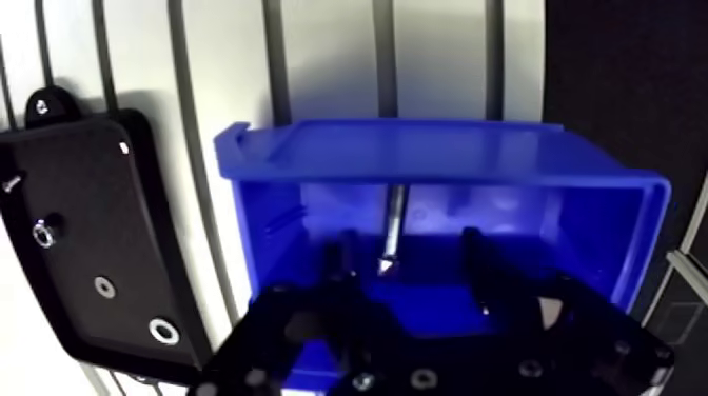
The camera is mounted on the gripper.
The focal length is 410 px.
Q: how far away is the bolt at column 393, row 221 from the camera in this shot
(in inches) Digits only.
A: 7.7
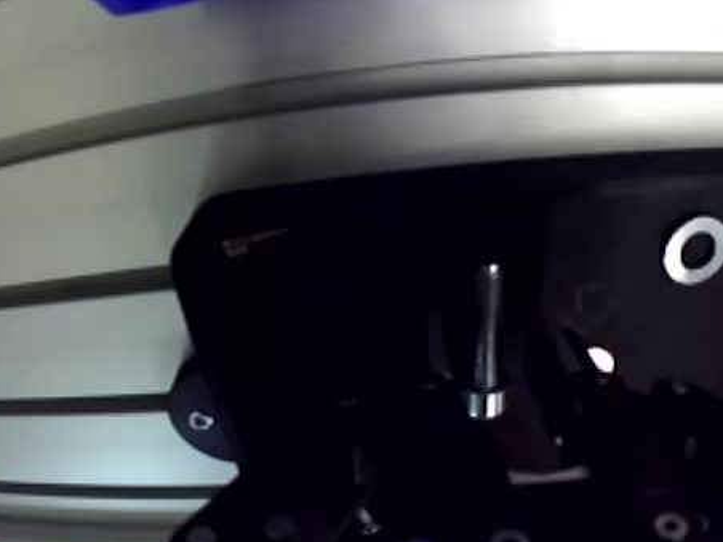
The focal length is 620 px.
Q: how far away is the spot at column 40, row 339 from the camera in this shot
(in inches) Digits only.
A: 7.8
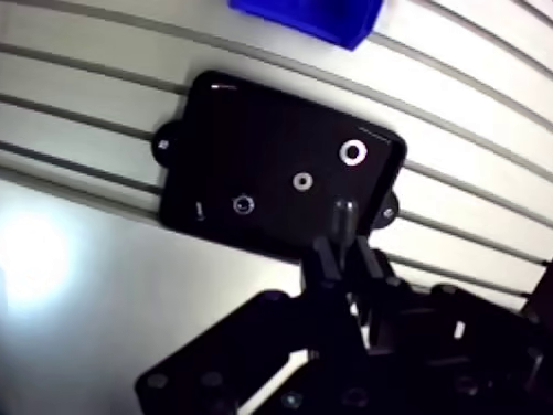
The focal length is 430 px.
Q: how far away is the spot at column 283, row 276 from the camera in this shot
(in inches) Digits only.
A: 16.9
